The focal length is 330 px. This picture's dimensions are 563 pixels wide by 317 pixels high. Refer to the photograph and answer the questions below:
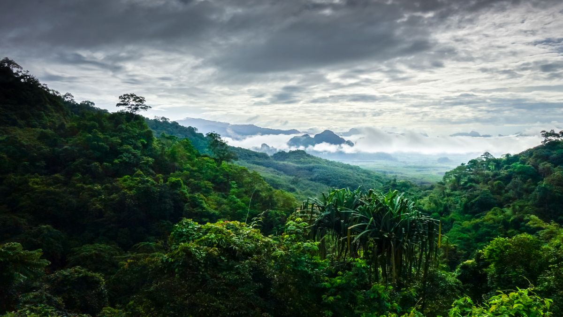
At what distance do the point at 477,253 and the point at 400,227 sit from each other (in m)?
6.12

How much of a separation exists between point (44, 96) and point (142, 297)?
34257mm

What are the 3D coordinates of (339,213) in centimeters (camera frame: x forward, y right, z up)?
(672, 119, -114)

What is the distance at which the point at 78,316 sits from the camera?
24.0 feet

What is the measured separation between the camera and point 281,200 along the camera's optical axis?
2511cm

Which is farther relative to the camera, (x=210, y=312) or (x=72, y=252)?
(x=72, y=252)

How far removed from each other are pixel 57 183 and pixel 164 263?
17.6m

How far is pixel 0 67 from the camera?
29.1m

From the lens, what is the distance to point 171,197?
20.1m

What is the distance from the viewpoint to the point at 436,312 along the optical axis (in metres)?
6.02

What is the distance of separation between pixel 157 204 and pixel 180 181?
2.65 meters

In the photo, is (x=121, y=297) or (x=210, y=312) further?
(x=121, y=297)

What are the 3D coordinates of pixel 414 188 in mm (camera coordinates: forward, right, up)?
(42750, 17413, -3931)

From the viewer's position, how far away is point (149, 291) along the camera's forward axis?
5.32 metres

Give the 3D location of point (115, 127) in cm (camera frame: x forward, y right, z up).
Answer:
(2744, -1397, 264)

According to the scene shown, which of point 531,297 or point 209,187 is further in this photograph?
point 209,187

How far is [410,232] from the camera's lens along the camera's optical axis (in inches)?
242

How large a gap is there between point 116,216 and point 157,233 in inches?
93.4

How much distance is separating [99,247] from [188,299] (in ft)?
38.0

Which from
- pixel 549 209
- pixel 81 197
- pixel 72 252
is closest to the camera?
pixel 72 252

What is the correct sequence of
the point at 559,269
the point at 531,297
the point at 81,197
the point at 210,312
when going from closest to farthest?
the point at 531,297 → the point at 210,312 → the point at 559,269 → the point at 81,197

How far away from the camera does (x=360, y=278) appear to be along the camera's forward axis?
210 inches

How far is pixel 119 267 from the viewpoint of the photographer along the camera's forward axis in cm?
1270
